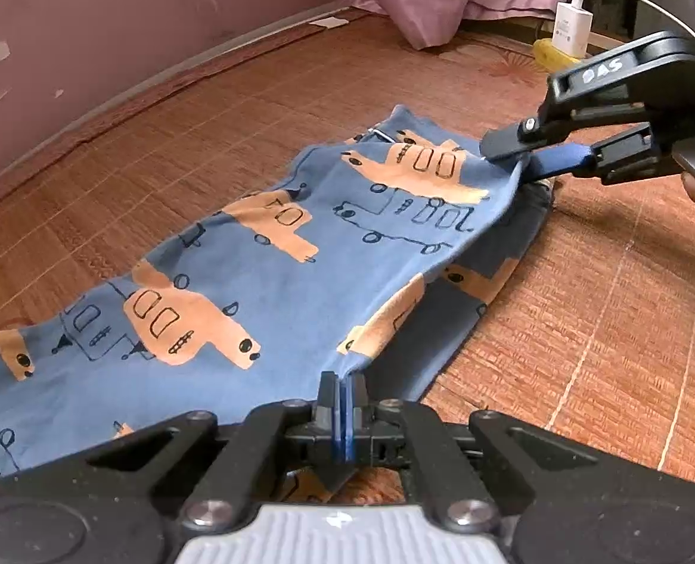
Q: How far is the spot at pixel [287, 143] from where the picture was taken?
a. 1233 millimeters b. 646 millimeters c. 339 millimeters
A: c
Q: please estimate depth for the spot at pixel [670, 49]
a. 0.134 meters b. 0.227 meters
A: a
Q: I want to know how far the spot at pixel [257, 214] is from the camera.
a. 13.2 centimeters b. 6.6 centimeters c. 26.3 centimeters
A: c
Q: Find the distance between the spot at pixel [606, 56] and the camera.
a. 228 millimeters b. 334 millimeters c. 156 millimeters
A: c
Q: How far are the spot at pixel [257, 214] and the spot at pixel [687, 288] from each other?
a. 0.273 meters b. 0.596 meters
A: a
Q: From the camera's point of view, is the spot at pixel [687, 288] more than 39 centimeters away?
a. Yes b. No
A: b
